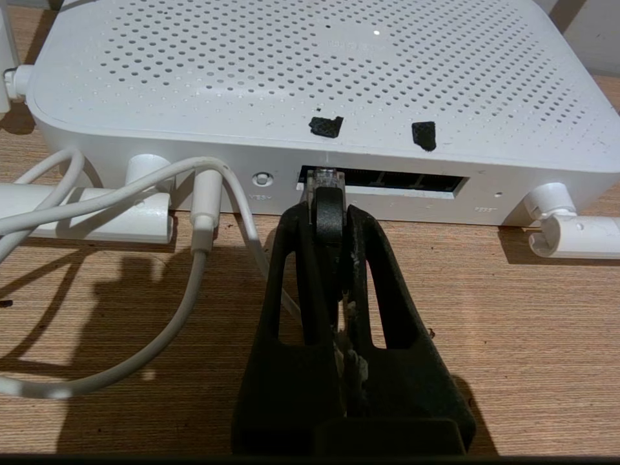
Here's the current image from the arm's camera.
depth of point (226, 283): 5 inches
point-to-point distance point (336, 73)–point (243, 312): 3 inches
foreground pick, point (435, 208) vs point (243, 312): point (243, 312)
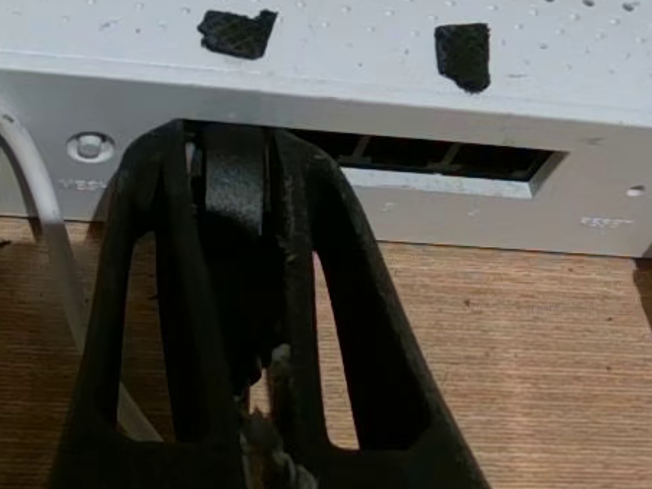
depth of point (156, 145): 5 inches
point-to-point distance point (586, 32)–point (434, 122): 1 inch
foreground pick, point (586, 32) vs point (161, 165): point (161, 165)
